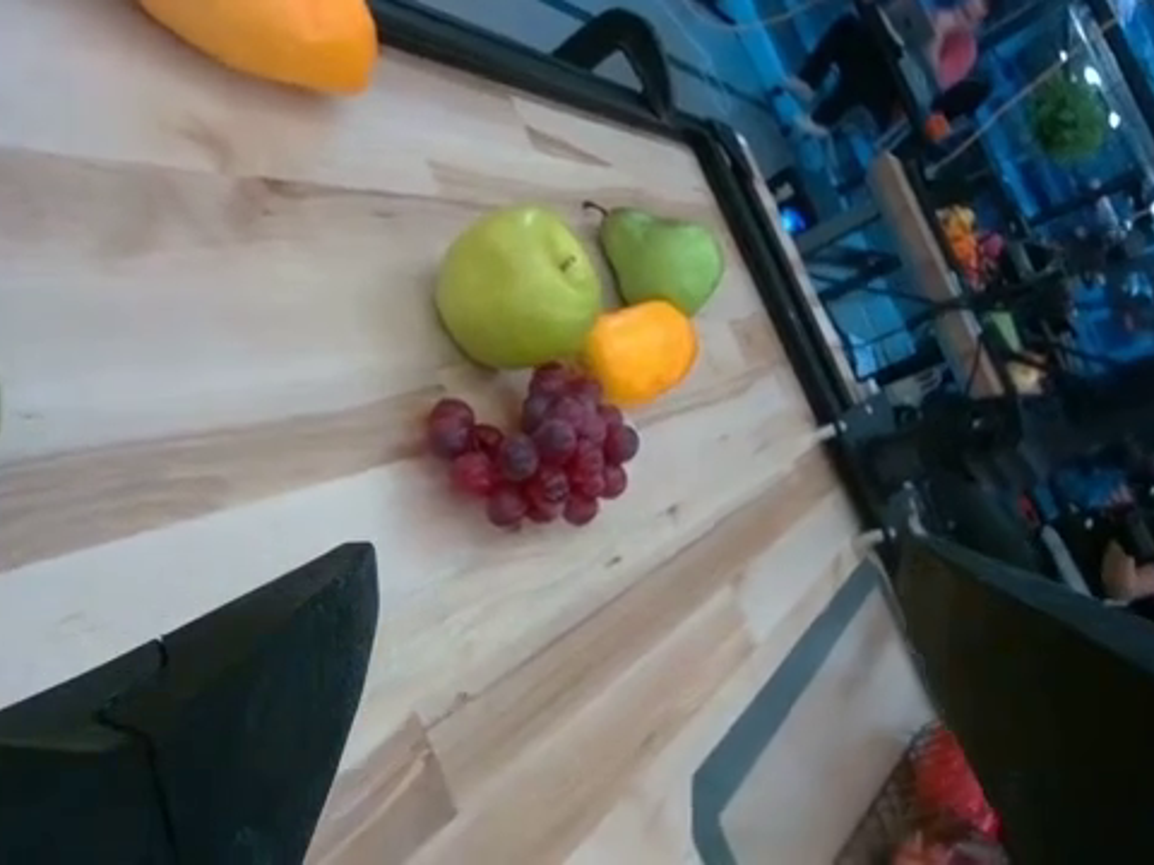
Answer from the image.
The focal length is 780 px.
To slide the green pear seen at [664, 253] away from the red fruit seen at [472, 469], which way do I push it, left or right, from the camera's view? Right
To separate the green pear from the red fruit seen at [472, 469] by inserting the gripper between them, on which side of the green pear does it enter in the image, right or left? Left
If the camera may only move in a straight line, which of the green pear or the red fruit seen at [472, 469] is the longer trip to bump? The green pear
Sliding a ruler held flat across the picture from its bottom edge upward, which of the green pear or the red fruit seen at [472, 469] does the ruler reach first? The red fruit
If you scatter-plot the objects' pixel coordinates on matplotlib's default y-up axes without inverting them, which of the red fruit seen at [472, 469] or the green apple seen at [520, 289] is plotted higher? The red fruit
